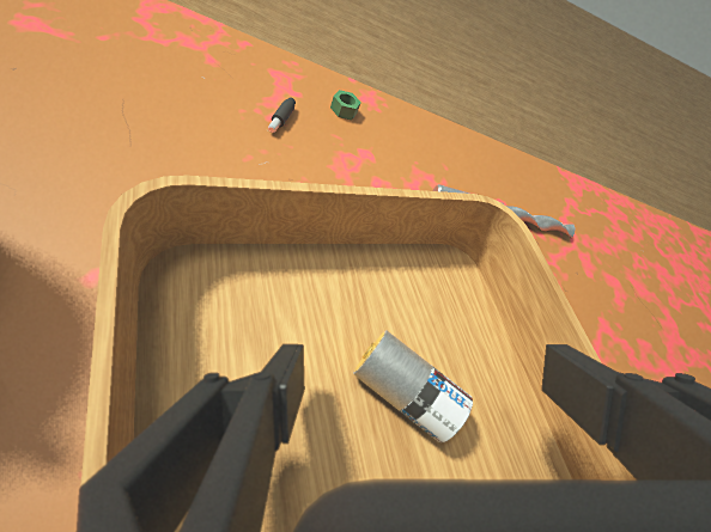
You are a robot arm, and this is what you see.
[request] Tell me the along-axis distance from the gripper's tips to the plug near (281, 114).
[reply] 127 mm
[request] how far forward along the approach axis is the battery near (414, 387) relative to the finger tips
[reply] 9 mm
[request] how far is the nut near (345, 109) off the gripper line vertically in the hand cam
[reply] up 139 mm
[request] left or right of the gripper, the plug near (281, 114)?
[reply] left
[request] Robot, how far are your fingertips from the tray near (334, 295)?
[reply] 69 mm
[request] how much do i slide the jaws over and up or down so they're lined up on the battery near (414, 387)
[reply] left 2 mm, down 13 mm
